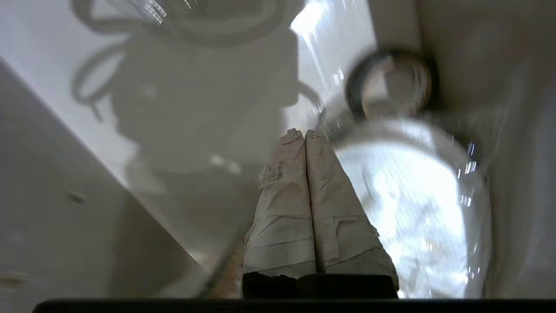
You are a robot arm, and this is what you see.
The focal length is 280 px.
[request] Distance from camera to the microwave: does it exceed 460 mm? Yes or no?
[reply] not in the image
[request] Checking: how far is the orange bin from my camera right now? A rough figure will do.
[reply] no orange bin visible
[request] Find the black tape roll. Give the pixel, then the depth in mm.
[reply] column 391, row 84, 196 mm
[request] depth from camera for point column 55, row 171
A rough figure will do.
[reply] 181 mm
